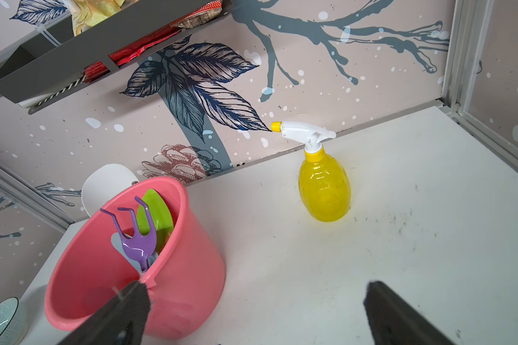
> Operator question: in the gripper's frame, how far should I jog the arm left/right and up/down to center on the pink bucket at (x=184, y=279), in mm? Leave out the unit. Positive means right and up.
(-100, -174)
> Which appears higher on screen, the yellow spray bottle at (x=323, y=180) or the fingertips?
the yellow spray bottle at (x=323, y=180)
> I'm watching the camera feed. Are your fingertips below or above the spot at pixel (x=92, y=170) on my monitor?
below
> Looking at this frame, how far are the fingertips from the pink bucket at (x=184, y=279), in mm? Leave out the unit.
245
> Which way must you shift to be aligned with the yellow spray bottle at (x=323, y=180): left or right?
right
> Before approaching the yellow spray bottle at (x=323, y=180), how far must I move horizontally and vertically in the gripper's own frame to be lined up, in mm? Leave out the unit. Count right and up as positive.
(103, -91)
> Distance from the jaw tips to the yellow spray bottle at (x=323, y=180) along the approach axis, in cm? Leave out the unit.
24.6
